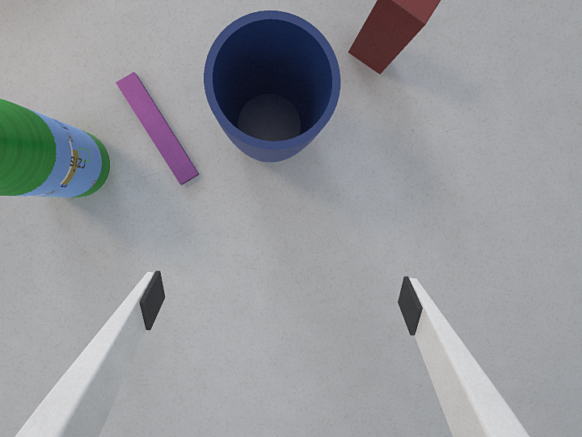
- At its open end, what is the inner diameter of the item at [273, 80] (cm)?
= 6.3
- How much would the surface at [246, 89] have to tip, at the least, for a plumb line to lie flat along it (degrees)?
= 5
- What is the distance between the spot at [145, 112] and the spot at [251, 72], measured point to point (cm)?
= 9.8
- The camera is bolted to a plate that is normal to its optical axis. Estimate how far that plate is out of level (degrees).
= 5
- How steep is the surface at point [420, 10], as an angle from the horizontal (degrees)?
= 0
